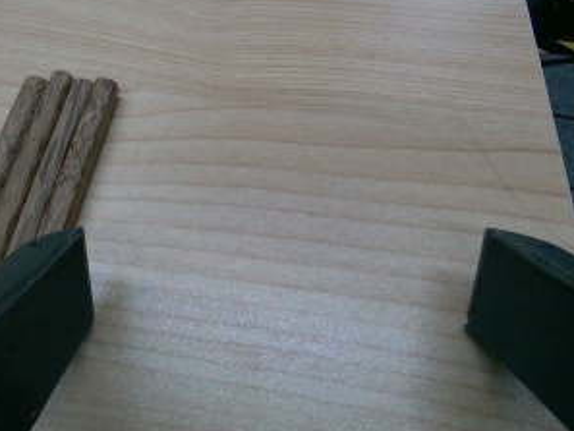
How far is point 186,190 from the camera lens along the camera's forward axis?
0.11 metres

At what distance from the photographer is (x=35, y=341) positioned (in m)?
0.06

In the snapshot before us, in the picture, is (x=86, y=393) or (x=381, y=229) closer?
(x=86, y=393)

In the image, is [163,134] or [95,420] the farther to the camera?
[163,134]

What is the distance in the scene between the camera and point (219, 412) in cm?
8.8

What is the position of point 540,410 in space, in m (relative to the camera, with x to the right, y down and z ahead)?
(0.053, 0.042, 0.095)

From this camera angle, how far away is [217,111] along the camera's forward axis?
12.6 centimetres

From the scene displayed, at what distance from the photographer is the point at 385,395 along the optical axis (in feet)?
0.30

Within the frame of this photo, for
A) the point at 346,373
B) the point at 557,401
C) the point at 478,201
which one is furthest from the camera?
the point at 478,201

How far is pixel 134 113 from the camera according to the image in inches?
4.87

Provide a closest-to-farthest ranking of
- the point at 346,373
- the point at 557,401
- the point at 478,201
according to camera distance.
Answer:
the point at 557,401, the point at 346,373, the point at 478,201

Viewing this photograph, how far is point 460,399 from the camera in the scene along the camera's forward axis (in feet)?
0.31

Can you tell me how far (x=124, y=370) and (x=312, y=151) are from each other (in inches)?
2.97

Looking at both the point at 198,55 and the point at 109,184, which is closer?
the point at 109,184

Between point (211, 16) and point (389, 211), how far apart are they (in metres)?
0.09

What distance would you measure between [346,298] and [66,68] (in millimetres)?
113

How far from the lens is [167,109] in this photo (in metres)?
0.12

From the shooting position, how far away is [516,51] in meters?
0.15

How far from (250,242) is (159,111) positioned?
0.170 feet

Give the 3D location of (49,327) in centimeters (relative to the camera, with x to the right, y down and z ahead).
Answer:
(-3.8, 1.8, 6.3)

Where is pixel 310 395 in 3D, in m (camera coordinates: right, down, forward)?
(0.005, 0.039, 0.091)

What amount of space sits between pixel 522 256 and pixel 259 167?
6.6 centimetres

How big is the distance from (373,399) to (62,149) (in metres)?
0.10
